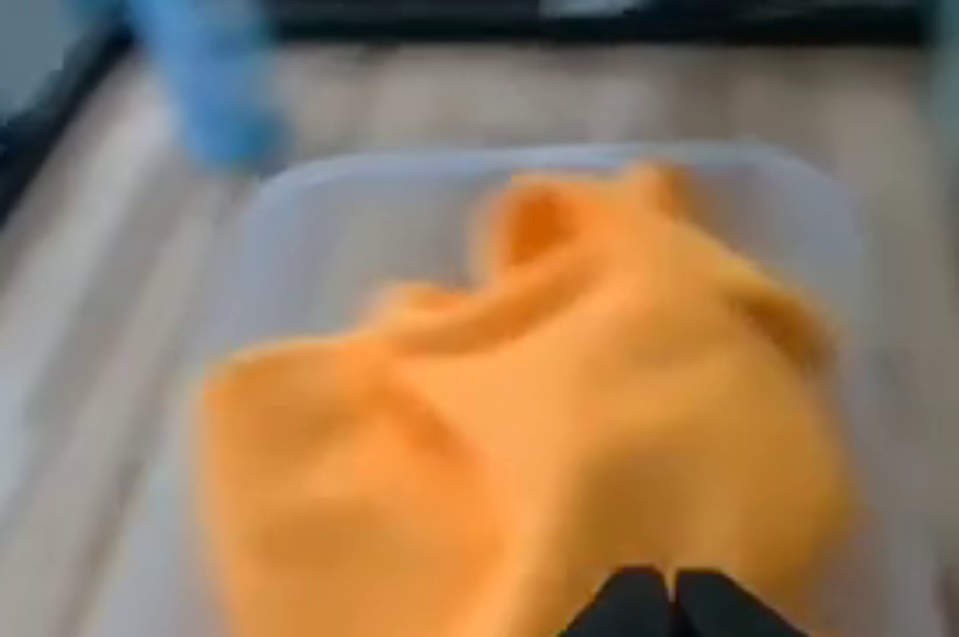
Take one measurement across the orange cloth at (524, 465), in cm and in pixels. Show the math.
Actual size: about 16.0 cm
Edges: (227, 617), (816, 316)
Size in the image = sqrt((816 - 227)^2 + (617 - 316)^2) = 661 px
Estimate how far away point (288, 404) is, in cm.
28.4
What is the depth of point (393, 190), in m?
0.374
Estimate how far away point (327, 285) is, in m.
0.373
